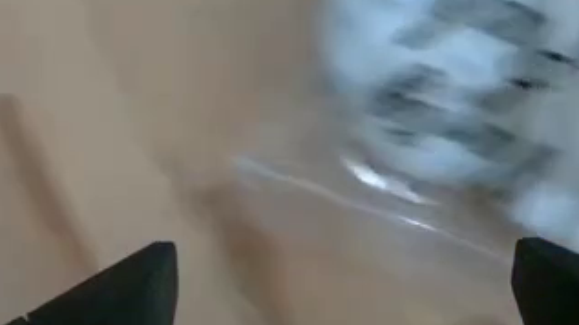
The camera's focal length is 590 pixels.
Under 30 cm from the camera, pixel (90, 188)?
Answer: Yep.
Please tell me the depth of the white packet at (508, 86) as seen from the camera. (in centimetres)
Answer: 12.7 cm.
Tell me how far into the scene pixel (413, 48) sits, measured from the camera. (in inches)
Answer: 5.1 in.
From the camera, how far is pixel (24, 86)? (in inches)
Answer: 7.4 in.
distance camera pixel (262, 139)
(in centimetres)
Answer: 16.8 cm.
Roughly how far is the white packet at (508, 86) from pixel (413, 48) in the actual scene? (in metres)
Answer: 0.022 m.
